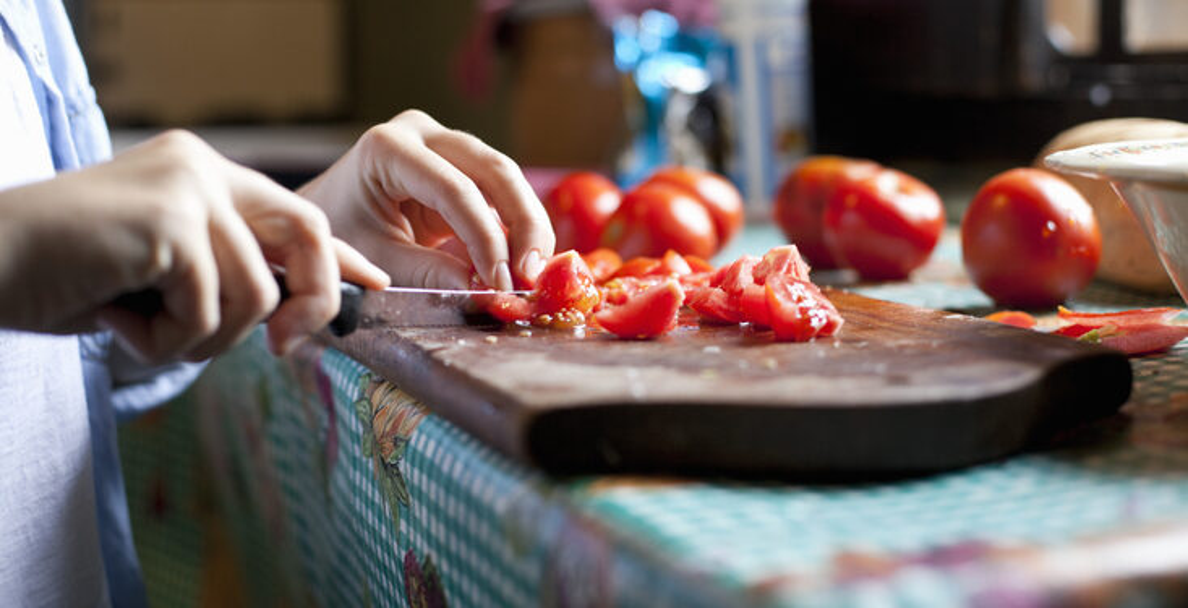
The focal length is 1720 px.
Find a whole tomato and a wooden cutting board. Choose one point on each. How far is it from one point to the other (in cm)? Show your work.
Whole tomato: pixel (1029, 239), depth ≈ 92.7 cm
Wooden cutting board: pixel (756, 394), depth ≈ 63.9 cm
Gap across the image ≈ 18.8 cm
Depth gap = 92.7 - 63.9 = 28.8 cm
Distance = √(gap across the image² + depth gap²) = √(18.8² + 28.8²) = 34.4 cm
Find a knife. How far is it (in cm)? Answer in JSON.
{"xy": [370, 305], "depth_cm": 75.9}
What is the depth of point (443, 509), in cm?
69.3
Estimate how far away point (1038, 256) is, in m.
0.925
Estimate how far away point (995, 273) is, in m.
0.938
